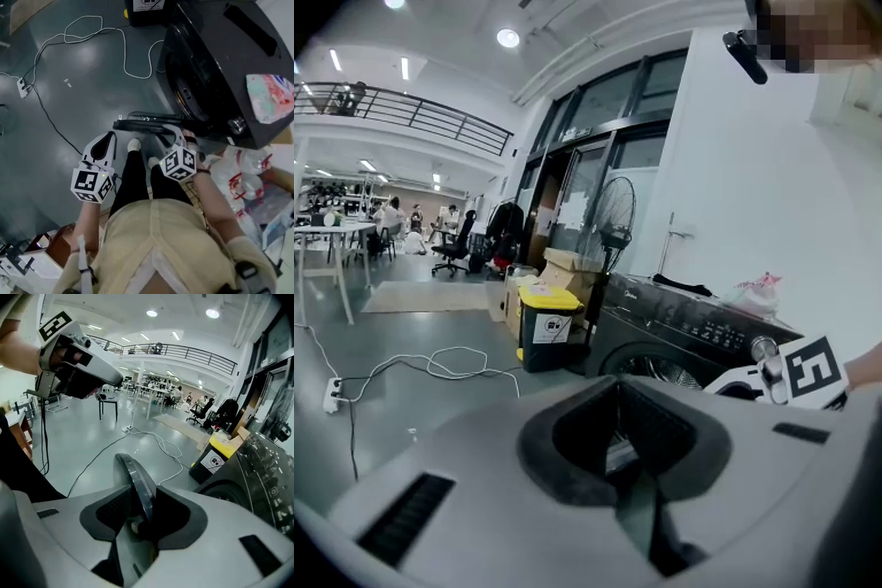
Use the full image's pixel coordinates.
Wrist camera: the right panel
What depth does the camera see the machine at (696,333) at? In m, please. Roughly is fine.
0.37 m.
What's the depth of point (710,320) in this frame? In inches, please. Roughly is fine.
14 in.
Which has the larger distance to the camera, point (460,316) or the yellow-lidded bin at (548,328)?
Point (460,316).
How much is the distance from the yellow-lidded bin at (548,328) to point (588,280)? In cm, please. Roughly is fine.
71 cm.
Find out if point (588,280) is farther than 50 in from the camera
Yes.
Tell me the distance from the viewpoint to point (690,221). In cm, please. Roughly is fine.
101 cm.
